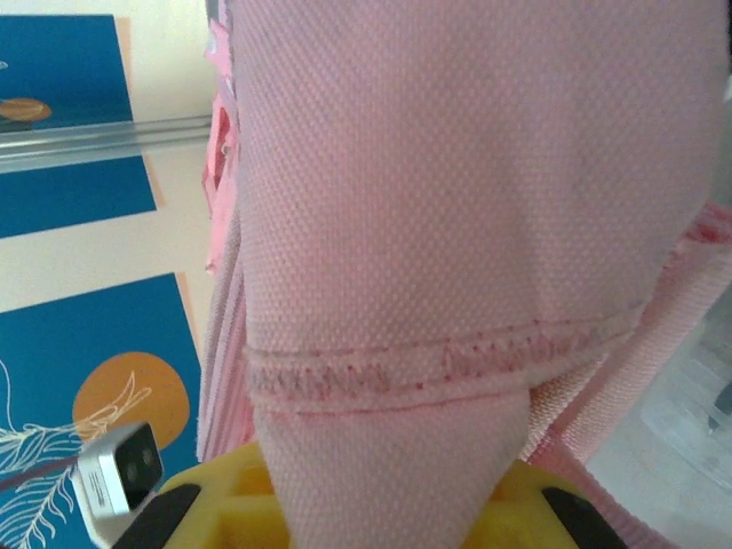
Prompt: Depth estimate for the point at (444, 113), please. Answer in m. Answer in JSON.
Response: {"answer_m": 0.054}

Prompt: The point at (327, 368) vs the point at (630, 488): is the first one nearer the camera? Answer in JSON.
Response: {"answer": true}

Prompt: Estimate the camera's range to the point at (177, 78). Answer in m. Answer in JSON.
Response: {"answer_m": 0.650}

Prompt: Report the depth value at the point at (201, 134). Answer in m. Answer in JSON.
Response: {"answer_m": 0.787}

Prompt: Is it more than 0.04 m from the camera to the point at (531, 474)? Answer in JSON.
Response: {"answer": true}

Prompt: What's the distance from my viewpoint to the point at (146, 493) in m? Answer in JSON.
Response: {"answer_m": 0.276}

